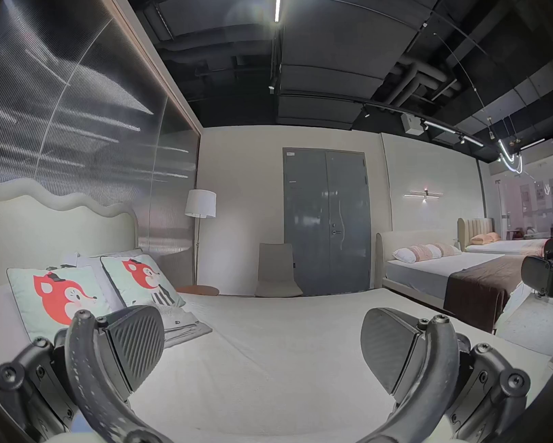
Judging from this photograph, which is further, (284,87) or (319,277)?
(319,277)

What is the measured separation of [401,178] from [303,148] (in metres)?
1.884

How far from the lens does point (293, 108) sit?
2.585m

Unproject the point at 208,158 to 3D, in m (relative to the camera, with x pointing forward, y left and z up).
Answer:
(2.882, 1.087, 1.017)

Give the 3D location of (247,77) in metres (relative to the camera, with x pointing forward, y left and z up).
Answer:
(2.818, 0.493, 2.567)

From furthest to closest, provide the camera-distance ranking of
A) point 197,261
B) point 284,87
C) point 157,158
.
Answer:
point 197,261, point 284,87, point 157,158

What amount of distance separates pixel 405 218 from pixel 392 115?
2.131 m

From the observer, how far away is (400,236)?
274.7cm

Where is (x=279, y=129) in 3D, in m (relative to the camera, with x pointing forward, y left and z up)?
(2.974, -0.067, 1.520)

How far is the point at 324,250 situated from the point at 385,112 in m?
3.059

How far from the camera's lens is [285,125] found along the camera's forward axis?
298.3 centimetres

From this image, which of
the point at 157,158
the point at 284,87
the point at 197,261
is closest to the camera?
the point at 157,158

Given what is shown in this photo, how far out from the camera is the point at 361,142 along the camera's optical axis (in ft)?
9.970

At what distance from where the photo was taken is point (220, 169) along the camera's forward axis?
287.7 centimetres

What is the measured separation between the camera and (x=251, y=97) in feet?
9.863

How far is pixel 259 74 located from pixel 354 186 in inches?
100.12

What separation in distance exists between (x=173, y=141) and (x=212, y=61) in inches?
66.34

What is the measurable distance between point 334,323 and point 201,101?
3848mm

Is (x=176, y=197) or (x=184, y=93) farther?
(x=184, y=93)

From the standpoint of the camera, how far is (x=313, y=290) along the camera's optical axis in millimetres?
2832

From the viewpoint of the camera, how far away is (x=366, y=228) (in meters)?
2.938

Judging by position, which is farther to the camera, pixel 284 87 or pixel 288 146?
pixel 288 146

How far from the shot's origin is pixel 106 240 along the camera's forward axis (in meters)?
0.900
